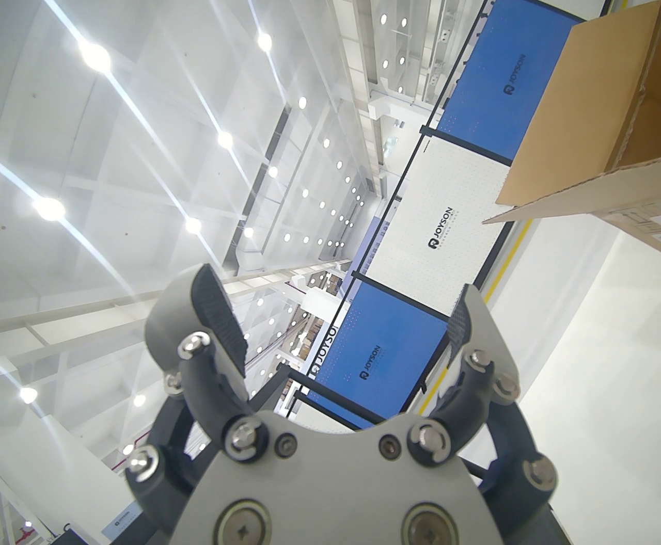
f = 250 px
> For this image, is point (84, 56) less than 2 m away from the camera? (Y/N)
N
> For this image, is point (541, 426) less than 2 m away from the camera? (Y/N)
Y
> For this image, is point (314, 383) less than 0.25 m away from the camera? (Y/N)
N
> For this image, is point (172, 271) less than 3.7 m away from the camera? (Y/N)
N
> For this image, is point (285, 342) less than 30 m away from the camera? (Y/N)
Y
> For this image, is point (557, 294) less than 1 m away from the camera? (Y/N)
N
